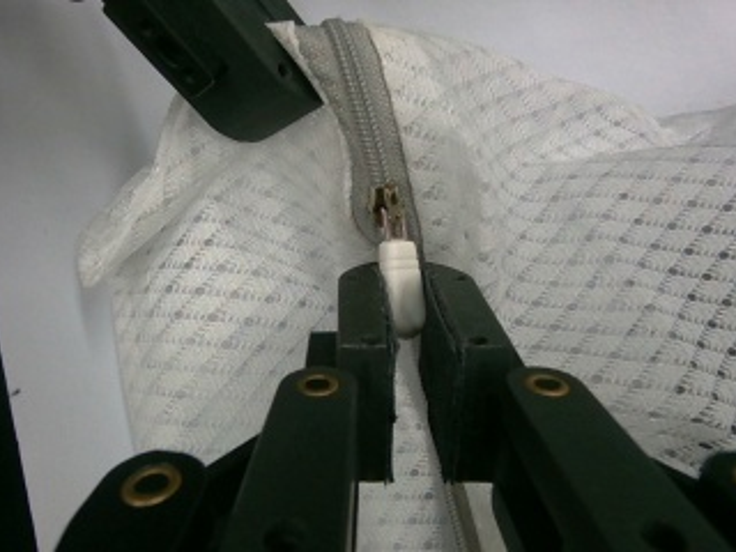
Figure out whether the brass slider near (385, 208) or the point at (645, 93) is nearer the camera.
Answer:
the brass slider near (385, 208)
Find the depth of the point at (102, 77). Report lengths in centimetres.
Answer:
16 cm
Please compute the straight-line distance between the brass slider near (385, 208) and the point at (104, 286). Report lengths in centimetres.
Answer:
8 cm
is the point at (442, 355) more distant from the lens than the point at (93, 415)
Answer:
nope
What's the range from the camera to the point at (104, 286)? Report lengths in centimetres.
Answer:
13 cm
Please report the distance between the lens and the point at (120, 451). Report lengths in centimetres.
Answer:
12 cm
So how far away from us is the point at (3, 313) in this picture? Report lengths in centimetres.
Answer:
13 cm
